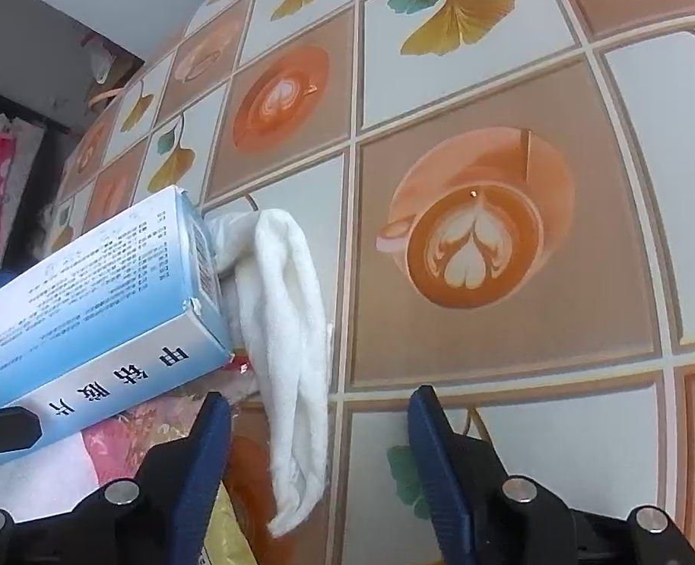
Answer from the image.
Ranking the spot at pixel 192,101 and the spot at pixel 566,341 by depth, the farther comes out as the spot at pixel 192,101.
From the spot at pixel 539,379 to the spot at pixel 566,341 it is 1.2cm.
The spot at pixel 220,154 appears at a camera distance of 24.3cm.
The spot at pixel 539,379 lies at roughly 10.8cm from the camera.
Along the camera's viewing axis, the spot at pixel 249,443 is 16.3cm out.
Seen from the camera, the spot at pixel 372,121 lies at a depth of 17.8cm.
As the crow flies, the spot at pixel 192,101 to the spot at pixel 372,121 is 17.8cm.
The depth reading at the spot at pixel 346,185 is 17.6cm.
